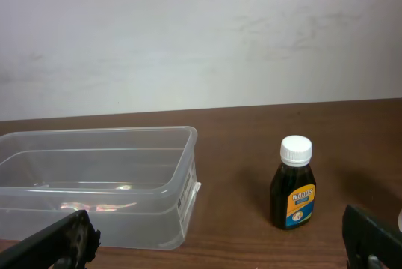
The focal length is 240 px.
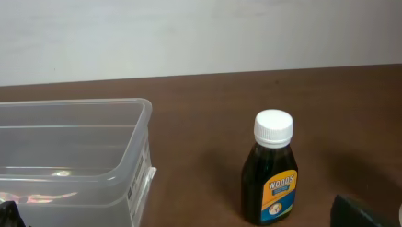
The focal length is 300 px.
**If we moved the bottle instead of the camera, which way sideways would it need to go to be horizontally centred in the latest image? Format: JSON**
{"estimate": "left"}

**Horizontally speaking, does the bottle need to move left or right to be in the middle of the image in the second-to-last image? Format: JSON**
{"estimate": "left"}

